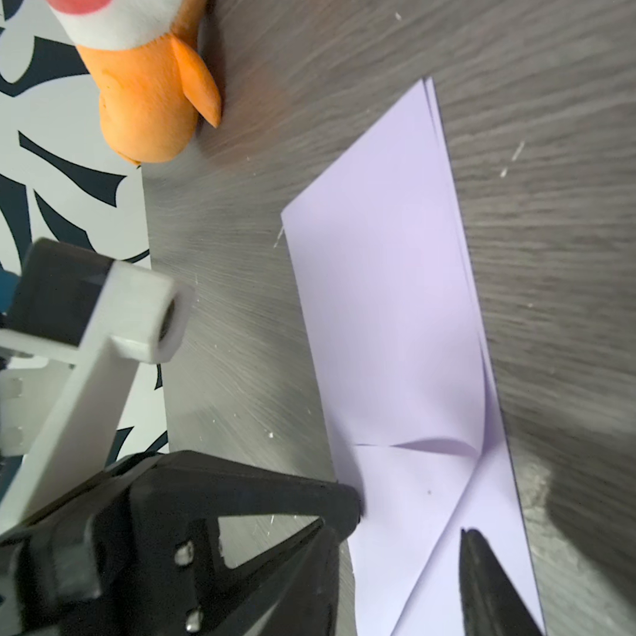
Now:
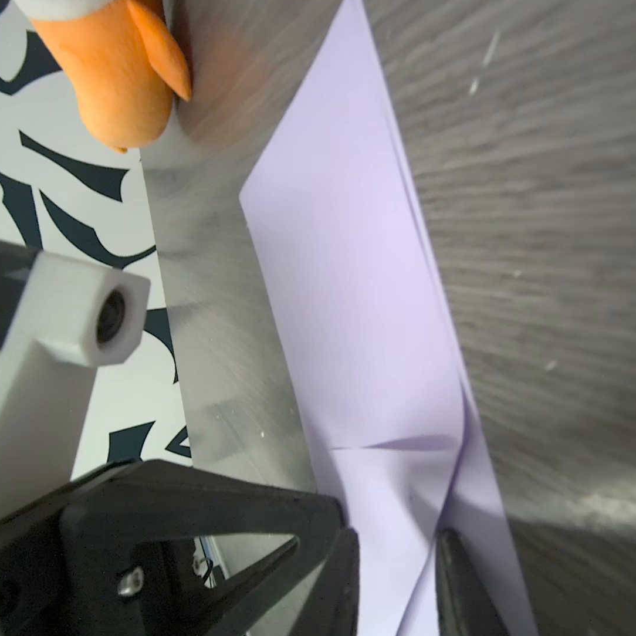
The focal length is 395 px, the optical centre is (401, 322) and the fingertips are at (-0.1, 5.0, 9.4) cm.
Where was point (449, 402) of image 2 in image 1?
[475, 407]
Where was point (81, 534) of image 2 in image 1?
[148, 509]
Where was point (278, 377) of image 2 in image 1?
[297, 381]
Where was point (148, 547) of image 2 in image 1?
[199, 522]
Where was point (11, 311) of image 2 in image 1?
[89, 311]
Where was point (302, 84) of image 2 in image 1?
[355, 143]
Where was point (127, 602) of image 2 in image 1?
[182, 571]
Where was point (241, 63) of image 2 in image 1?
[284, 109]
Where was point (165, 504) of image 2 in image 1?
[214, 486]
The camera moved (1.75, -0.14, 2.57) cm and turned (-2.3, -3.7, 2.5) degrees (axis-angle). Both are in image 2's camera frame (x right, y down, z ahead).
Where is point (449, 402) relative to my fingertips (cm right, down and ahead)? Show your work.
Same point in image 1: (475, 407)
Lens distortion: small
Corrected for the turn = (475, 407) rotated by (2.3, 3.7, -2.5) degrees = (504, 388)
Disparity in x = 504 - 449 = 55 px
Pixels from centre = 504 - 401 = 103 px
Depth = (focal length * move right - pixels from centre * move ahead) / disparity = (395 * 1.75 - 103 * 2.57) / 55 = (691.25 - 264.71) / 55 = 426.54 / 55 = 7.8 cm
Right of the camera = (x - centre x) * depth / focal length = (449 - 401) * 7.8 / 395 = 0.9 cm
Down from the camera = (y - centre y) * depth / focal length = (402 - 322) * 7.8 / 395 = 1.6 cm
Offset = (right, down, depth) - fingertips = (0.9, 1.6, 7.8) - (-0.1, 5.0, 9.4) = (1.0, -3.4, -1.6) cm
If I closed now, would that point be between the fingertips? no
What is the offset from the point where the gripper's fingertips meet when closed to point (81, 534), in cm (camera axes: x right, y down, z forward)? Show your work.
Same point in image 1: (148, 509)
Lens distortion: small
Corrected for the turn = (148, 509) rotated by (2.3, 3.7, -2.5) degrees = (194, 493)
Disparity in x = 194 - 81 = 113 px
Pixels from centre = 194 - 401 = -207 px
Depth = (focal length * move right - pixels from centre * move ahead) / disparity = (395 * 1.75 - (-207) * 2.57) / 113 = (691.25 - (-531.99)) / 113 = 1223.24 / 113 = 10.8 cm
Right of the camera ~ -8.7 cm
Down from the camera ~ 5.4 cm
Offset = (right, down, depth) - fingertips = (-8.7, 5.4, 10.8) - (-0.1, 5.0, 9.4) = (-8.6, 0.4, 1.4) cm
If I closed now, would that point be between the fingertips? no
